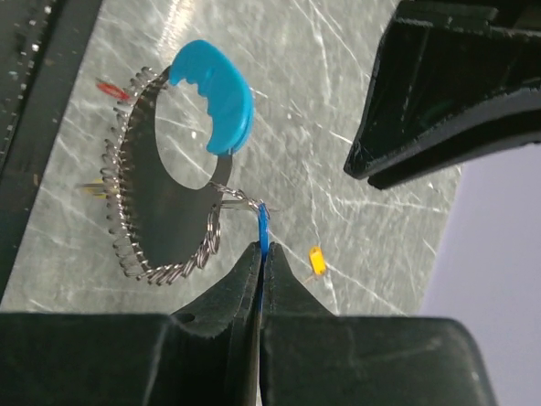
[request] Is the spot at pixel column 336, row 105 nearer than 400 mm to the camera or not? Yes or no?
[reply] no
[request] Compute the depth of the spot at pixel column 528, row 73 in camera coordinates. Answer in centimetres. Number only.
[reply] 13.0
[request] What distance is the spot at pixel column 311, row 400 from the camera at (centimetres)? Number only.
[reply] 2.9
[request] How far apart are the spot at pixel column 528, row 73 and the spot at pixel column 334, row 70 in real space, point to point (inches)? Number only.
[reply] 17.2
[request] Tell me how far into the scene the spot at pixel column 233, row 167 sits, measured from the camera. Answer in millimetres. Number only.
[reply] 477
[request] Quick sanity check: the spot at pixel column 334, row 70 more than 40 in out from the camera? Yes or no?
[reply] no
